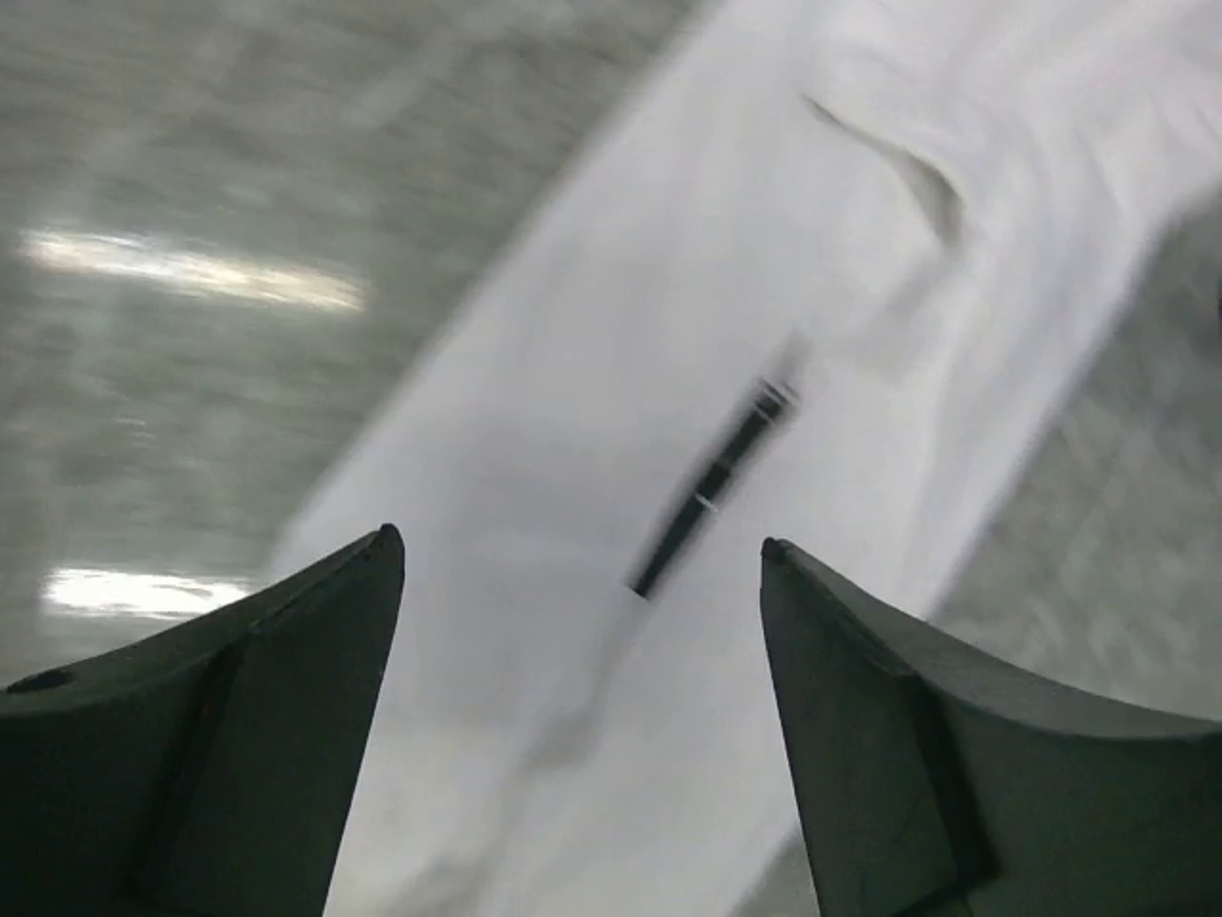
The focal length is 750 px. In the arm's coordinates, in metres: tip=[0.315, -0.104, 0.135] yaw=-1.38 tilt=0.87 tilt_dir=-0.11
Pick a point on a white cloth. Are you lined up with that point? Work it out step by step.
White cloth: pixel (927, 186)
Going straight down, the gripper lands at: (479, 490)
Offset right in the image ≈ 0.181 m
Offset up in the image ≈ 0.122 m
Image right, in the arm's axes = (cos(yaw), sin(yaw)) = (cos(-1.38), sin(-1.38)) = (0.190, -0.982)
Image up, in the arm's axes = (-sin(yaw), cos(yaw)) = (0.982, 0.190)
Move = offset right * image right + offset up * image up = 0.181 * (0.190, -0.982) + 0.122 * (0.982, 0.190) = (0.154, -0.155) m
New position = tip + move = (0.315, -0.104) + (0.154, -0.155) = (0.469, -0.259) m
Length of the move = sqrt(0.154^2 + (-0.155)^2) = 0.218 m
Lined up (within 0.02 m)? 0.218 >= 0.02, so no
